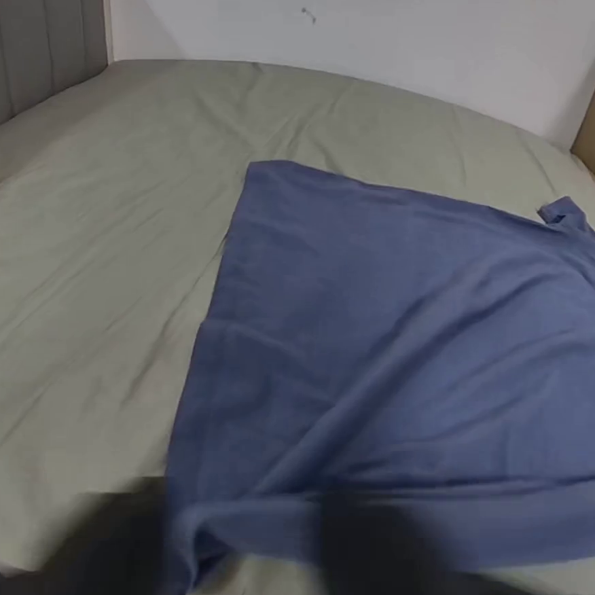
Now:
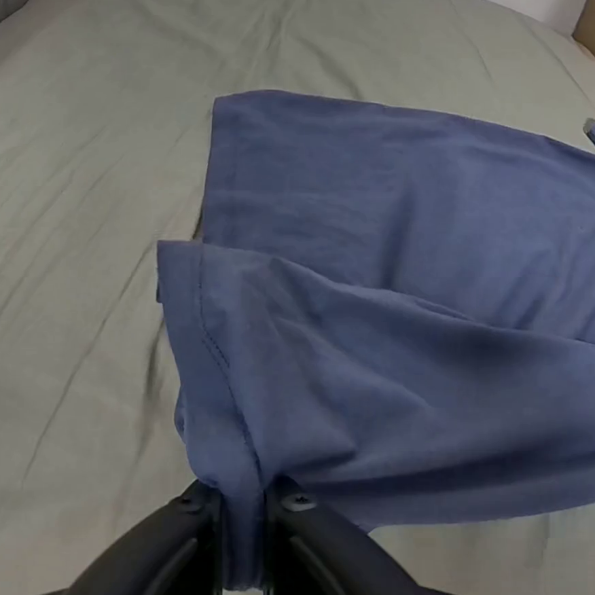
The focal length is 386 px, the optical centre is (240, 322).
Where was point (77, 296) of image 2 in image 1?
[125, 280]
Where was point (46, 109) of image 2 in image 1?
[117, 162]
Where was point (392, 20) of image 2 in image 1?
[395, 131]
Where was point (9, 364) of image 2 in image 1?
[69, 312]
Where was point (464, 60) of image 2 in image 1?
[448, 166]
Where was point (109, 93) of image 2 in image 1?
[166, 160]
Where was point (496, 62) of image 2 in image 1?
[477, 168]
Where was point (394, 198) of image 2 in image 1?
[354, 253]
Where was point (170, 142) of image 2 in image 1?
[205, 200]
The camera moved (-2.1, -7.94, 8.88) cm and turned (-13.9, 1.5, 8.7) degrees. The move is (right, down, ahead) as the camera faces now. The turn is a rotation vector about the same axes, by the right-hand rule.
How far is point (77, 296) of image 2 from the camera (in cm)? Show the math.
Match in image 1: (125, 280)
Lens distortion: too large to triangulate
Estimated depth ≈ 20.8 cm
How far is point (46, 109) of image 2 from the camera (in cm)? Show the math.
Match in image 1: (117, 162)
Lens distortion: too large to triangulate
Estimated depth ≈ 31.2 cm
